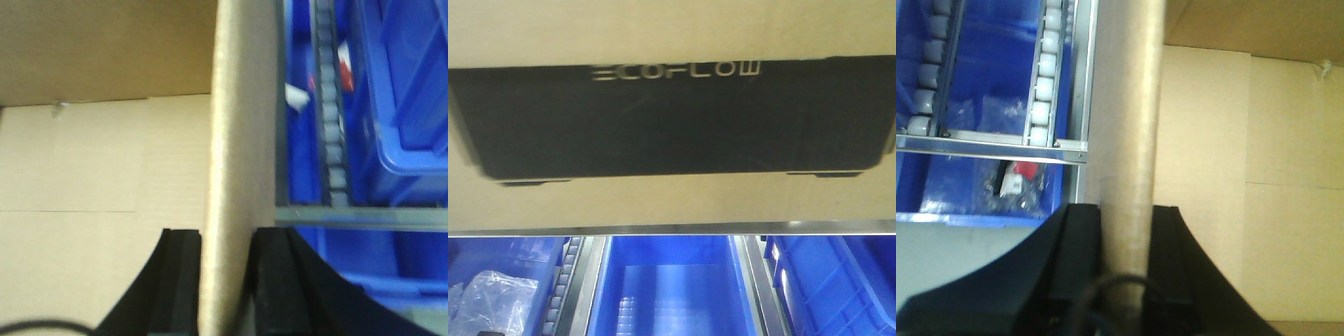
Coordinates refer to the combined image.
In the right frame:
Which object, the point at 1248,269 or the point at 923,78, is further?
the point at 923,78

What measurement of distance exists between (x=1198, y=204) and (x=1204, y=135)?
6.7 centimetres

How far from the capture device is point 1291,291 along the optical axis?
335mm

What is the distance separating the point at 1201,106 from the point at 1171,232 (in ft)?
0.832

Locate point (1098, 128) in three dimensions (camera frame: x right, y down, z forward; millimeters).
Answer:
(-5, -10, 142)

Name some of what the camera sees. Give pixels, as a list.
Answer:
- metal crossbar [987,148]

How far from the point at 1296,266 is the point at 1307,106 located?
0.529 feet

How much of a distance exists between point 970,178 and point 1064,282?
901 mm

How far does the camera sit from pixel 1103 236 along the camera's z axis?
98 millimetres

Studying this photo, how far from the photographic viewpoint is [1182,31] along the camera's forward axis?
315mm

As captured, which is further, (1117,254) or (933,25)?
(933,25)

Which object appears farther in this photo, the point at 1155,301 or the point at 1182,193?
the point at 1182,193

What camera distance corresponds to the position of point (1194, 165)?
327 millimetres

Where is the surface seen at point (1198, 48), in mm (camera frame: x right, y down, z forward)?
(87, -103, 344)

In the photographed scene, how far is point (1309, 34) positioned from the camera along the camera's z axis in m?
0.304

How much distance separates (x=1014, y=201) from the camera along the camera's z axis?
88.8cm

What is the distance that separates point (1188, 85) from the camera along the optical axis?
33.6 centimetres

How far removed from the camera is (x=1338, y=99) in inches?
14.31
